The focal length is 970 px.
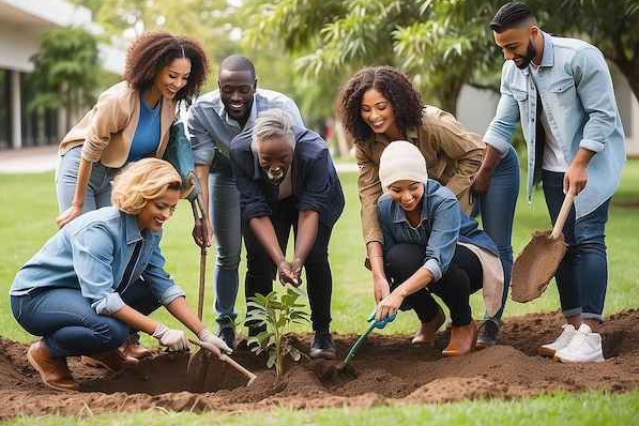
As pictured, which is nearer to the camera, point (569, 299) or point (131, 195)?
point (131, 195)

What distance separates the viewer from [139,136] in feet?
16.4

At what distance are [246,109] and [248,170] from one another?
356 millimetres

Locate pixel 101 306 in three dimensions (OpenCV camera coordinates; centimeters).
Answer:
(-98, 42, 434)

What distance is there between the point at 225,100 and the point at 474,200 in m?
1.52

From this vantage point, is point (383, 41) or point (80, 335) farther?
point (383, 41)

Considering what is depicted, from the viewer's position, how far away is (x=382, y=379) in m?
4.51

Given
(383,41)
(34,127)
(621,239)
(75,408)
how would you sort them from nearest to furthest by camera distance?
(75,408), (621,239), (383,41), (34,127)

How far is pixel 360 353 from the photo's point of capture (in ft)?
17.7

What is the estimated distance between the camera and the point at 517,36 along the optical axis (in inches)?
186

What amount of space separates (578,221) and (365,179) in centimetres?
111

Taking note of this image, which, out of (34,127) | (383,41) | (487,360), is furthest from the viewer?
(34,127)

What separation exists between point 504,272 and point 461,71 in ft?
38.1

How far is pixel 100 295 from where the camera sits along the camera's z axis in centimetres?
437

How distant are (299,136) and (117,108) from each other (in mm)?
919

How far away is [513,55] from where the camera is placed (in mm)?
4803

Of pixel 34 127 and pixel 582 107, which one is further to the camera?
pixel 34 127

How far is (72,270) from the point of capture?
4.55 meters

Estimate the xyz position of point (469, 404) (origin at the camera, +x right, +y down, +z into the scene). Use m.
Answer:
(0.56, 0.72, 3.64)

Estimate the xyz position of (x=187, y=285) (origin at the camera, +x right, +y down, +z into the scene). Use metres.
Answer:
(-1.10, 0.60, 8.10)

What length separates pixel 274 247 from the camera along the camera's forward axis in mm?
4804

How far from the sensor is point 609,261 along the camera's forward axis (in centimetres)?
898

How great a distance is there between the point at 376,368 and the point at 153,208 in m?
1.39
